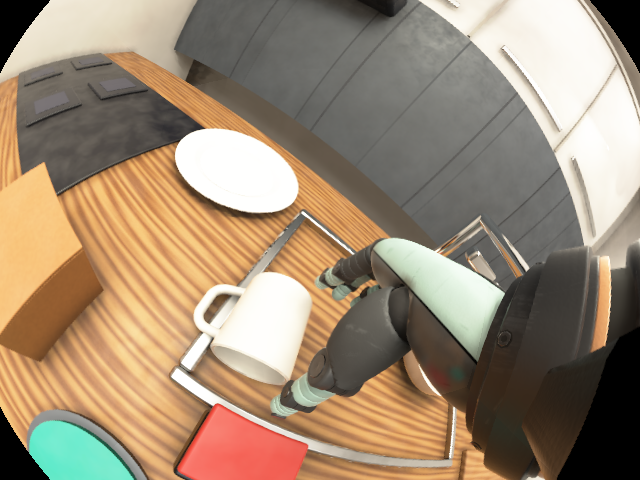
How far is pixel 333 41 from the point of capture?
0.538m

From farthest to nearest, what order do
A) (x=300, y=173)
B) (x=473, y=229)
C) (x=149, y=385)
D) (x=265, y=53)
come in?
(x=265, y=53) > (x=300, y=173) > (x=473, y=229) > (x=149, y=385)

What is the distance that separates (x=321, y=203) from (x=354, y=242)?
0.385 feet

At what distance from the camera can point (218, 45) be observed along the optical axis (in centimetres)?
61.5

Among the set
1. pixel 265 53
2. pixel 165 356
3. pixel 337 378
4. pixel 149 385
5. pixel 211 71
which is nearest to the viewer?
pixel 337 378

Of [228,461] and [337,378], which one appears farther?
[228,461]

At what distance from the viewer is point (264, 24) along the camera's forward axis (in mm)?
536

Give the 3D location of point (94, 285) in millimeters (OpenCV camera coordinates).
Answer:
(-219, 44, 126)

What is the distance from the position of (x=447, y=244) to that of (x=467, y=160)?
1.662ft

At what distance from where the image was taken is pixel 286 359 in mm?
163

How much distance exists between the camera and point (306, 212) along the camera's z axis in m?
0.411

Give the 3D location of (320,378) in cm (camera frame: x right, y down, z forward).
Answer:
(0.0, 5.9, 8.0)

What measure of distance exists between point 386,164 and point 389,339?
0.773 m

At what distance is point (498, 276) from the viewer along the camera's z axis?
0.803 m

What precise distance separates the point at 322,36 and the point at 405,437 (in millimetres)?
1097

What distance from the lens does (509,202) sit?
62.9cm

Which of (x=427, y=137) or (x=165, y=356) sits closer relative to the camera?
(x=165, y=356)

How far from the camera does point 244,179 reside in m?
0.381

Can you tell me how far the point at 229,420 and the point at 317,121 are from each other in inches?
33.28

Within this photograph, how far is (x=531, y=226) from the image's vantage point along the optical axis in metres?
0.627

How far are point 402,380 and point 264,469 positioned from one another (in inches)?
11.15

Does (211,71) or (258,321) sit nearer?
(258,321)

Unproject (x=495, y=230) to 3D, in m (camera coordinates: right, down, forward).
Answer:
(0.262, -0.014, 0.250)
